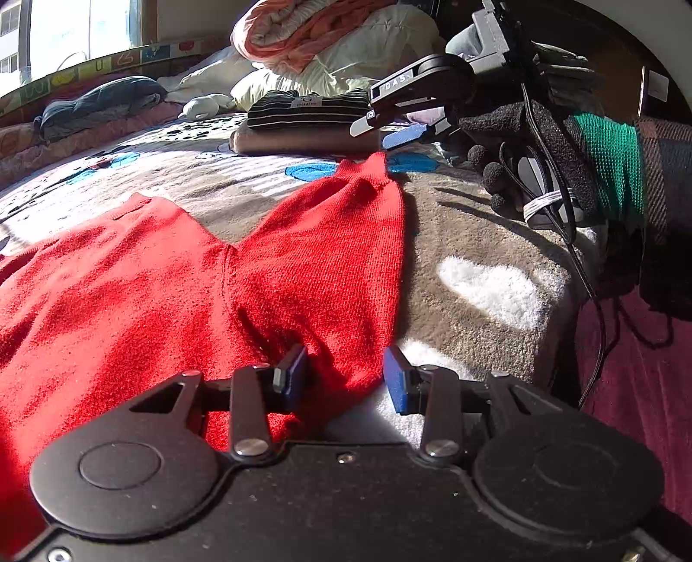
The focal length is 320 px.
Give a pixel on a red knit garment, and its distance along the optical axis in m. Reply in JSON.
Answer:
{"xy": [172, 281], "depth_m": 0.193}

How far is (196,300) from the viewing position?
17.8 cm

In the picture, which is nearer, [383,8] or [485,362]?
[485,362]

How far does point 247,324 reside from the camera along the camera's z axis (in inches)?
6.34

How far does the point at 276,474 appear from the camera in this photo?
5.3 centimetres

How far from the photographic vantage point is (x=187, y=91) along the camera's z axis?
1022 millimetres

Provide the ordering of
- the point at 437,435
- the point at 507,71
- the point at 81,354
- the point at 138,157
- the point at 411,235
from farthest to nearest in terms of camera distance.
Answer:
the point at 138,157, the point at 411,235, the point at 507,71, the point at 81,354, the point at 437,435

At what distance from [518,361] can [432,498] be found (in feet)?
0.47

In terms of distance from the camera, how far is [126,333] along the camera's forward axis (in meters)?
0.15

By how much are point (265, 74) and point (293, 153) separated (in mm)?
634

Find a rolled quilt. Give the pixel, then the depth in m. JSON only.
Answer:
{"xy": [302, 34], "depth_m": 0.748}

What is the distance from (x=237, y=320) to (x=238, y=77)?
1231 millimetres

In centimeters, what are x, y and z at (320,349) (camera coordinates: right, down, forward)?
(-1.4, 3.5, 15.9)

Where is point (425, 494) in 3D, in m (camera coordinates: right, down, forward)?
(0.014, 0.039, 0.047)

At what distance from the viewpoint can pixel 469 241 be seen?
0.835 ft

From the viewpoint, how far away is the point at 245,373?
0.321 ft

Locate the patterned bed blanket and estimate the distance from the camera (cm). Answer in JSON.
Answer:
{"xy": [475, 241], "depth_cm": 25.3}

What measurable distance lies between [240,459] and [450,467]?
0.04m

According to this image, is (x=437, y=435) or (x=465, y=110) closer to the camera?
(x=437, y=435)

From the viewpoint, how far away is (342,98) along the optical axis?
441 millimetres
